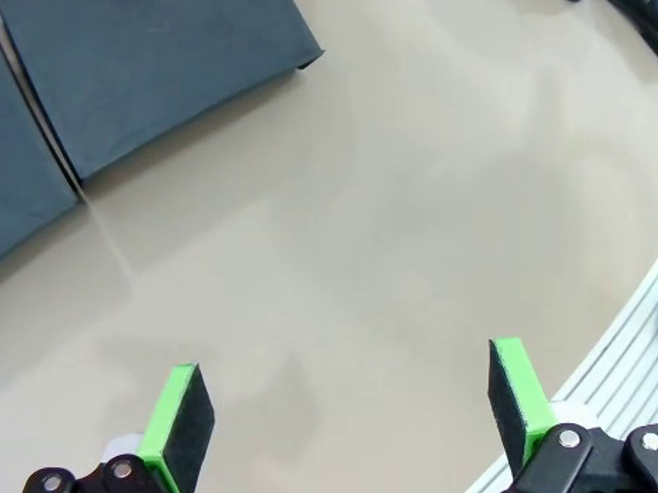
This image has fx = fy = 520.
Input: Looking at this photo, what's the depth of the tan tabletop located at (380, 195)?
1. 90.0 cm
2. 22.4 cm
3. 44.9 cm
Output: 3
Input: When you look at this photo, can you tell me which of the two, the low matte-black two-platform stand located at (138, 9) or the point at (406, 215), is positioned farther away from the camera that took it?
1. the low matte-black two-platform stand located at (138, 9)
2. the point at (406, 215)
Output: 2
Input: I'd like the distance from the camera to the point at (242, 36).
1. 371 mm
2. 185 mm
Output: 1
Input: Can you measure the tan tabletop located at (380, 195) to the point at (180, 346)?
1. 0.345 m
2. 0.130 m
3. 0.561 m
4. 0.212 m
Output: 4
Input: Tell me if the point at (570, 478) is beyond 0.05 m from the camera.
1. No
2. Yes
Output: 2
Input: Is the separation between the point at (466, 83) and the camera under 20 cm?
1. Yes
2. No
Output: 2
